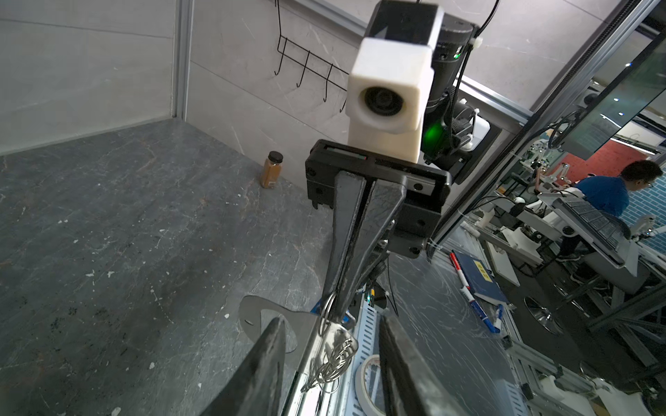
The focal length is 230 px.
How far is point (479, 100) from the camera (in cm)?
60.5
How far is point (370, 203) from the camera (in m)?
0.141
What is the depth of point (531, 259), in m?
1.099
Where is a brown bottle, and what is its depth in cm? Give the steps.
Pixel: (271, 165)
Edge pixels: (266, 188), (276, 151)
Size in pixels = sqrt((276 - 266)^2 + (188 - 151)^2) = 38 px
Real size: about 11.2 cm
Depth = focal length * real size / size in pixels = 230 * 11.2 / 38 = 67.8 cm
